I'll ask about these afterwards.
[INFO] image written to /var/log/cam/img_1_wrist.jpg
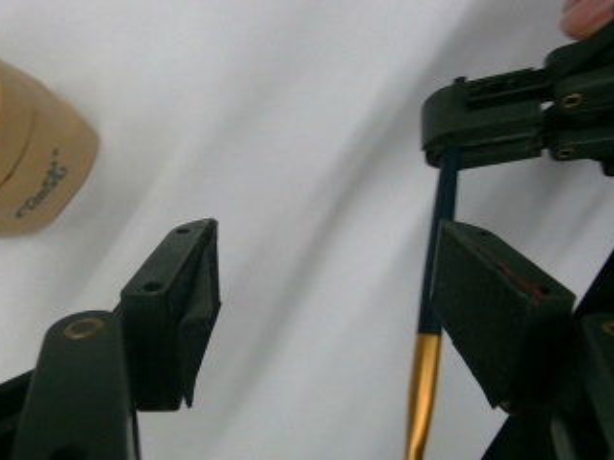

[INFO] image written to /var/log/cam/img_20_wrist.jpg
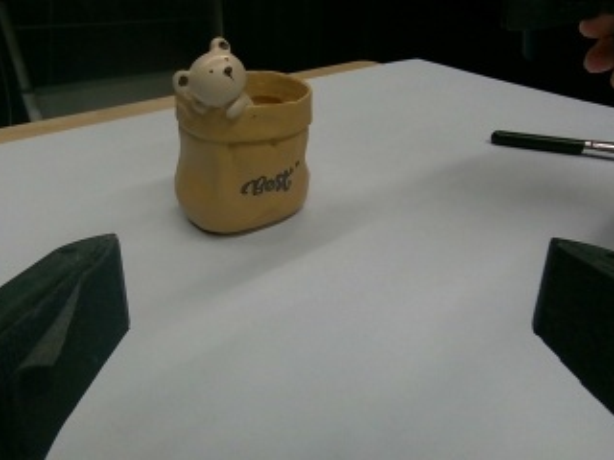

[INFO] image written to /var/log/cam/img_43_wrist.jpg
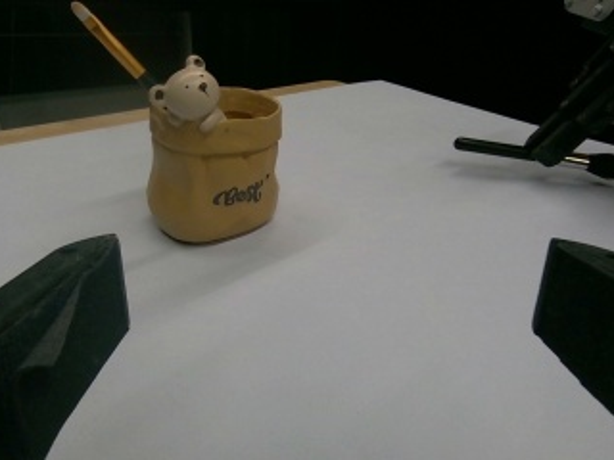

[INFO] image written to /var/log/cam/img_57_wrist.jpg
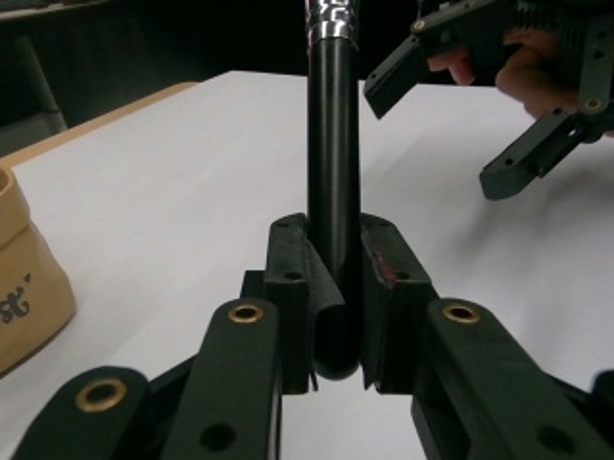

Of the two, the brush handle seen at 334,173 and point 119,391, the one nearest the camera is point 119,391.
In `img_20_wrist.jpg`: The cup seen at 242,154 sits 0.220 m from the camera.
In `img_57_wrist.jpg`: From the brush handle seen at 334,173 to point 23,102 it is 1.820 m.
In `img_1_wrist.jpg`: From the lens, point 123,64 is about 0.229 m away.
